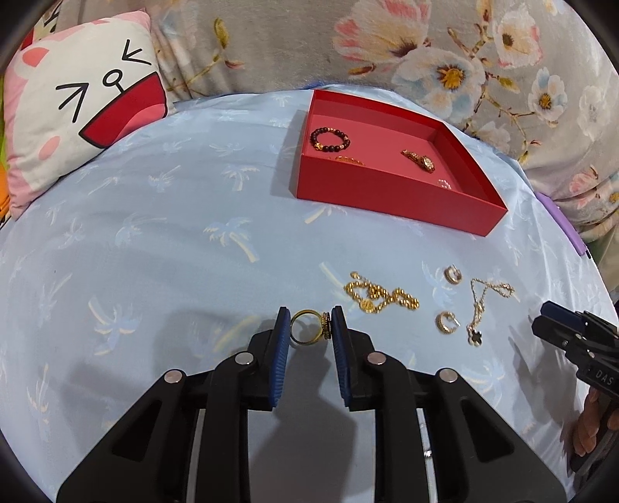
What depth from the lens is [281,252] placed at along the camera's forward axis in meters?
0.173

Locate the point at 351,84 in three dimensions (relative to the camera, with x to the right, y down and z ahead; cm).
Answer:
(8.5, -33.8, 39.3)

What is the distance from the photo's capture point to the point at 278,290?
0.150 m

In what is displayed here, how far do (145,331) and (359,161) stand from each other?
288mm

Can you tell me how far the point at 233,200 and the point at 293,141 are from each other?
0.156m

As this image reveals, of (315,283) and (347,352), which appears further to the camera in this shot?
(315,283)

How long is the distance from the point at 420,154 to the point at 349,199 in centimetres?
21.3

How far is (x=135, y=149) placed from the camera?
257mm

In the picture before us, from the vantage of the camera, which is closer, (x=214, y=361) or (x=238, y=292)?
(x=214, y=361)

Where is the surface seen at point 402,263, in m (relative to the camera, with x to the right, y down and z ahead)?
(0.076, 0.010, 0.184)

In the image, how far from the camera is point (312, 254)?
6.92 inches

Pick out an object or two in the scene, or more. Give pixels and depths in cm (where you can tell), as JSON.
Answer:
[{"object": "black clover", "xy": [480, 310], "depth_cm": 16.1}, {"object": "gold ring", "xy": [308, 328]}, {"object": "floral blanket", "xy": [387, 43]}, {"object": "dark bead bracelet", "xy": [330, 139]}, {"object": "gold watch", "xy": [420, 161], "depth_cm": 30.6}, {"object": "cat-face cushion", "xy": [81, 97]}]

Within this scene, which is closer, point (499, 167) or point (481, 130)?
point (499, 167)

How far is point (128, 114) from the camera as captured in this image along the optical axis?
0.254 metres

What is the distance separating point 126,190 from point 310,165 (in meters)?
0.202

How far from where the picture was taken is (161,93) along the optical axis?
0.300 meters

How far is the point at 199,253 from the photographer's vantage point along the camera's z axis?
0.159 metres

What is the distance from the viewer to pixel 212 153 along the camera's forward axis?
10.51 inches
